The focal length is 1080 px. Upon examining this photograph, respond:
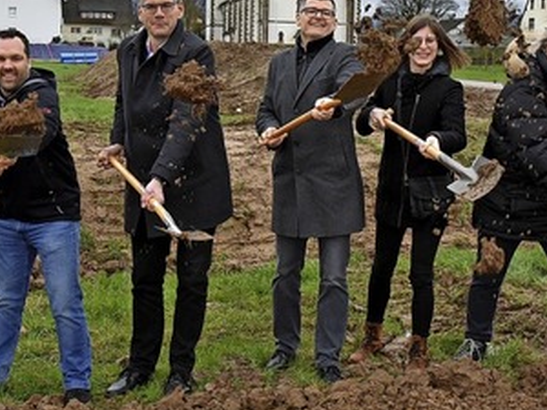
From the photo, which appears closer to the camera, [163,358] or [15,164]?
[15,164]

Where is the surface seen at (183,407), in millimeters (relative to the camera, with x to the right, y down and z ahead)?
(-417, 937, 5106)

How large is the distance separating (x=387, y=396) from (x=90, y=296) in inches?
134

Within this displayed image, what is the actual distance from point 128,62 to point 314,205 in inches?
48.3

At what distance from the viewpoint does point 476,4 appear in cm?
728

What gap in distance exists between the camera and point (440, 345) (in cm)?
669

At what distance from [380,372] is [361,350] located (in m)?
0.98

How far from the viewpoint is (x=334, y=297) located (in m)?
5.91

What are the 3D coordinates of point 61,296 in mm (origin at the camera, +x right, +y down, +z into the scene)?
(-1052, 450, 5449)

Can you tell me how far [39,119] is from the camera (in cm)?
516

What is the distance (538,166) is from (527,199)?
220 mm

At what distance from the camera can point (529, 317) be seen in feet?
24.2

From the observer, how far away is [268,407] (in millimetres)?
5060

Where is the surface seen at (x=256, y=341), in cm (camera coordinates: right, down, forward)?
(-11, 85, 680)

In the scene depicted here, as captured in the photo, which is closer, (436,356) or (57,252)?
(57,252)

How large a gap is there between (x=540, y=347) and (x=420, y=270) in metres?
1.18

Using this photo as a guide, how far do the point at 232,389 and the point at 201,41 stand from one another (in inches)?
70.6

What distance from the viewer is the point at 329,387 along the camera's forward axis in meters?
5.42

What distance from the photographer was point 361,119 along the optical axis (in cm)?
599

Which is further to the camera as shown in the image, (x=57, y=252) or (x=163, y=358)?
(x=163, y=358)

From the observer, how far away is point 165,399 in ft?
16.8
